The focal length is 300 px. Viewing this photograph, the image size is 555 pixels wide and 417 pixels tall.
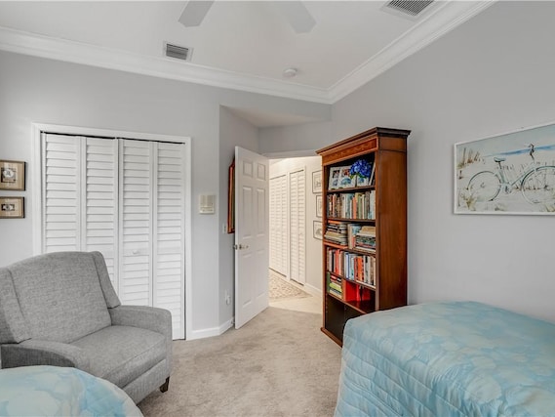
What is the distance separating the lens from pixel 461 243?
6.70 ft

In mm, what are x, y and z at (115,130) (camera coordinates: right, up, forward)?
(-1459, 702, 2706)

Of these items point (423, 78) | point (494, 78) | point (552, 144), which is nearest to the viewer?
point (552, 144)

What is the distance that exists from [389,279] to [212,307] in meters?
1.77

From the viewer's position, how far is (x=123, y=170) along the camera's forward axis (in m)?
2.75

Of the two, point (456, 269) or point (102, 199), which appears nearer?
point (456, 269)

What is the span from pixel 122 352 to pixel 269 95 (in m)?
2.71

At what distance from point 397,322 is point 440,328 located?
0.63 ft

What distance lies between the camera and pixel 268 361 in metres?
2.52

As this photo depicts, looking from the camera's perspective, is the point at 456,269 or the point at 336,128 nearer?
the point at 456,269

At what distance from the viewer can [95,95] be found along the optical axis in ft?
8.68

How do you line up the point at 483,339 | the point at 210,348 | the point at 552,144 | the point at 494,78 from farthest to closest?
1. the point at 210,348
2. the point at 494,78
3. the point at 552,144
4. the point at 483,339

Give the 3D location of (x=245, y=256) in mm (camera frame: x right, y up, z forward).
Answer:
(-364, -539, 3400)

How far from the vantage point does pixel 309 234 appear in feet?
16.0

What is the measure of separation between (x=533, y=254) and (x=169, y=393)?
7.87ft

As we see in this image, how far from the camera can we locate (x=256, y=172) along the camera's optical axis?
143 inches

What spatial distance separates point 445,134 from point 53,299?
284cm

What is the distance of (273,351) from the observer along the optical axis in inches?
107

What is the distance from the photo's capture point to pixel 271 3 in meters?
1.98

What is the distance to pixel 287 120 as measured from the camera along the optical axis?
3.62 m

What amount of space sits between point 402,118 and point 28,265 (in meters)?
2.90

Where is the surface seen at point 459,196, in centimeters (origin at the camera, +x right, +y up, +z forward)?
(122, 8, 204)

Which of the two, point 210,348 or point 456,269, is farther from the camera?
point 210,348
